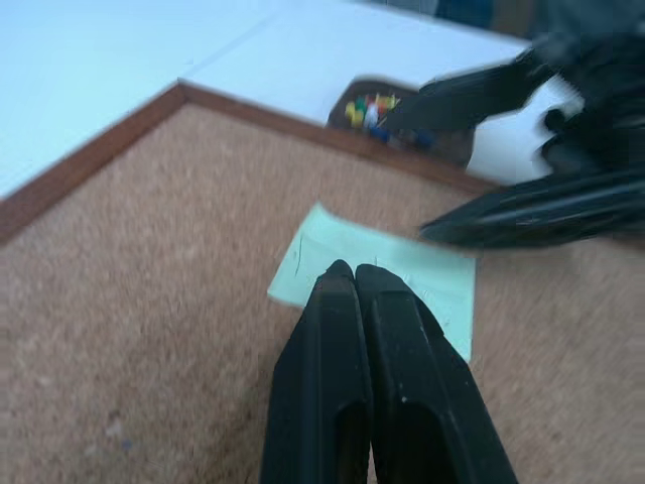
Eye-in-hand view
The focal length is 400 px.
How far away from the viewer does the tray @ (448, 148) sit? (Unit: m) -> Depth: 0.232 m.
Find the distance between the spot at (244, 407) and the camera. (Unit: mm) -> It's roughly 118 mm from the lens.
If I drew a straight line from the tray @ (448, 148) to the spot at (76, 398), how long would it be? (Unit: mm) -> approx 213 mm
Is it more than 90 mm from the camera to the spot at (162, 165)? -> yes
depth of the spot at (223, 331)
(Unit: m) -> It's 0.134 m away.
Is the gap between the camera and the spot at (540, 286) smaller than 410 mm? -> yes
